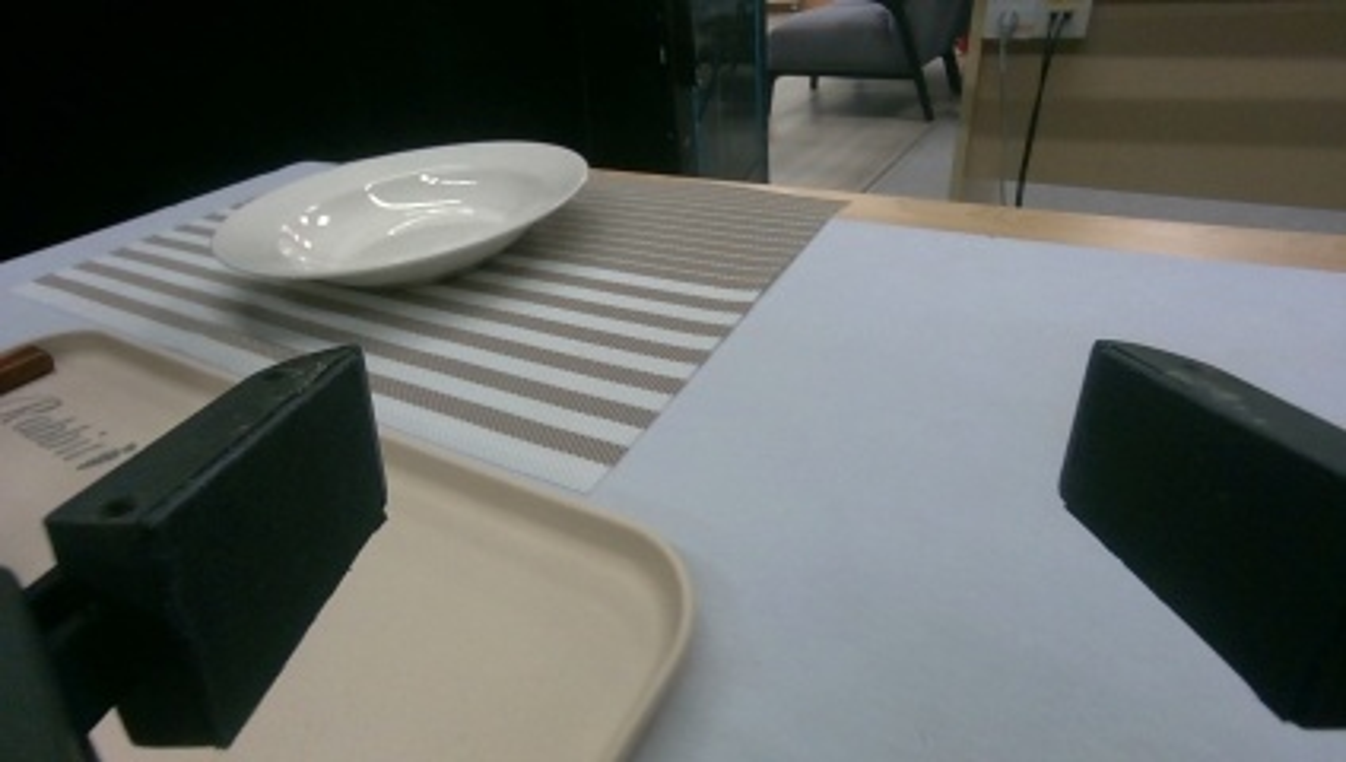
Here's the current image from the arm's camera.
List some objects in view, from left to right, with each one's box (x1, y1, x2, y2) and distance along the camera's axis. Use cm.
beige plastic tray: [0, 333, 692, 762], 18.9 cm
striped placemat: [16, 175, 841, 492], 30.6 cm
white plate: [213, 143, 587, 286], 45.8 cm

